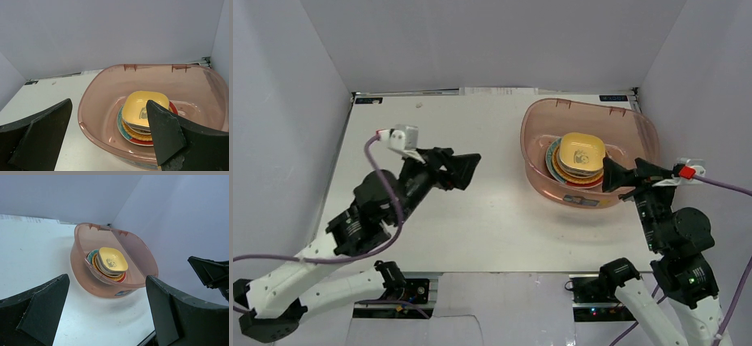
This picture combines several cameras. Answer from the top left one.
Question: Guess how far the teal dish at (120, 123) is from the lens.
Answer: 50.4 centimeters

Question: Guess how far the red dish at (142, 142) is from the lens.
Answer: 42.9 centimeters

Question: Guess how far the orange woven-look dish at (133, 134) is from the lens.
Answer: 44.8 centimeters

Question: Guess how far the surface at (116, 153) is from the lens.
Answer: 31.1 centimeters

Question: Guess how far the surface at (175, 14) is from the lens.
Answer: 59.6 centimeters

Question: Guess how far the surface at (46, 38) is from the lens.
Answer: 77.8 centimeters

